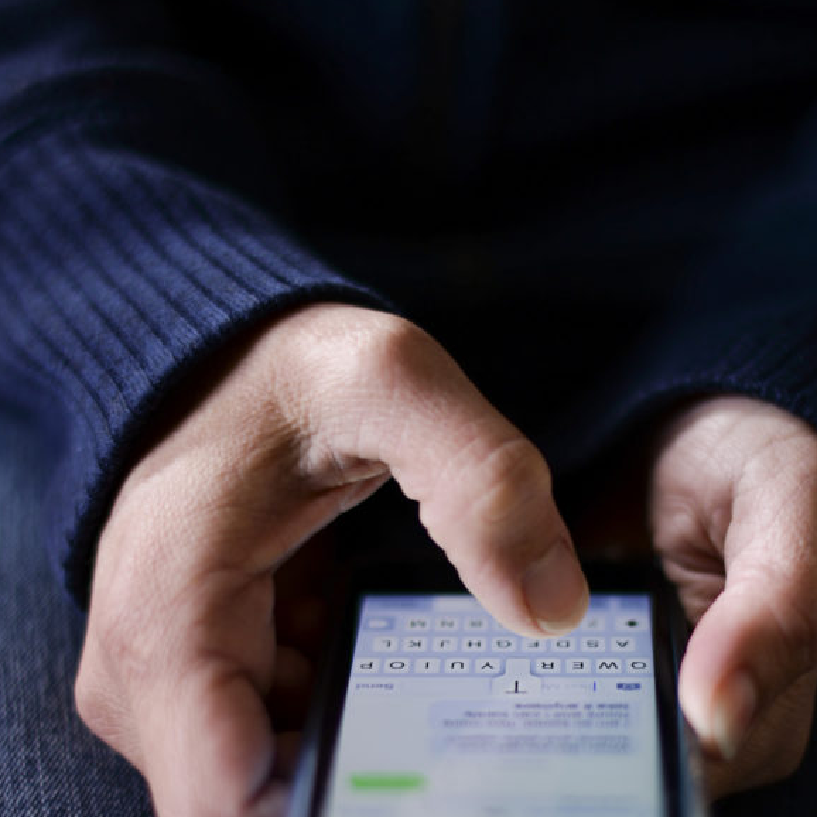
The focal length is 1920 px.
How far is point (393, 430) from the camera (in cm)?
34.6
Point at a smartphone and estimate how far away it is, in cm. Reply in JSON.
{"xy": [495, 776], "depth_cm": 33.3}
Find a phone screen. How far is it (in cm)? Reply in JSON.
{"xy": [495, 728], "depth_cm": 34.7}
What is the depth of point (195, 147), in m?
0.447
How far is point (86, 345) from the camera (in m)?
0.396
